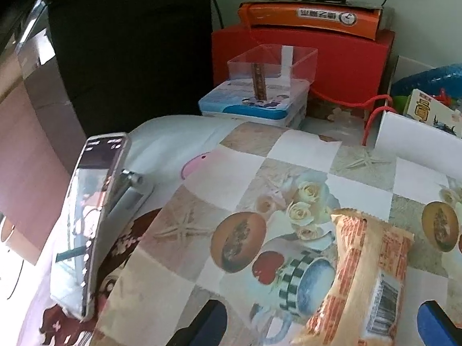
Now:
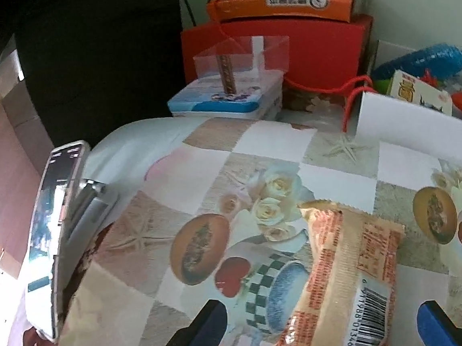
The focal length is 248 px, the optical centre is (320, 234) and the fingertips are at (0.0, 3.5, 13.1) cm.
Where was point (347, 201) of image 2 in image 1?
[367, 210]
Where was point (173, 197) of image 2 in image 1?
[213, 193]
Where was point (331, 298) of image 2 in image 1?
[356, 287]
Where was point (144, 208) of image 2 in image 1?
[186, 202]
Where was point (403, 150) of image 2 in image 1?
[417, 167]
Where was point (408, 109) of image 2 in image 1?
[423, 129]
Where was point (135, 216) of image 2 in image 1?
[178, 208]
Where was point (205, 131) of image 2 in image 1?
[240, 135]
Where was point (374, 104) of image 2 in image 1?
[393, 123]
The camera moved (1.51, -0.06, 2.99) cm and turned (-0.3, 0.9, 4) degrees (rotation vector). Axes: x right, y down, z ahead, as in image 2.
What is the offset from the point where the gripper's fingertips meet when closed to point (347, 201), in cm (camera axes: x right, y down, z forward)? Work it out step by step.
In image 1: (367, 210)
Lens distortion: small
Corrected for the turn = (367, 210) rotated by (0.3, -0.9, -4) degrees = (361, 206)
Disparity in x = 361 - 347 = 14 px
Pixels from centre = 361 - 320 = 41 px
Depth = (focal length × move right - pixels from centre × move ahead) / disparity = (248 × 1.51 - 41 × 2.99) / 14 = (374.48 - 122.59) / 14 = 251.89 / 14 = 18.0 cm
Right of the camera = (x - centre x) × depth / focal length = (347 - 320) × 18.0 / 248 = 2.0 cm
Down from the camera = (y - centre y) × depth / focal length = (201 - 234) × 18.0 / 248 = -2.4 cm
Offset = (right, down, depth) - fingertips = (2.0, -2.4, 18.0) - (0.0, 3.5, 13.1) = (2.0, -5.9, 4.9) cm
Is that point where the fingertips would close? no
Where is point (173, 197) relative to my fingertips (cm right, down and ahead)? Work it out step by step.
In image 1: (213, 193)
Lens distortion: too large to triangulate
Estimated depth ≈ 16.3 cm
Right of the camera ≈ -11.1 cm
Down from the camera ≈ -2.9 cm
Offset = (right, down, depth) - fingertips = (-11.1, -2.9, 16.3) - (0.0, 3.5, 13.1) = (-11.1, -6.4, 3.2) cm
Is that point where the fingertips would close? no
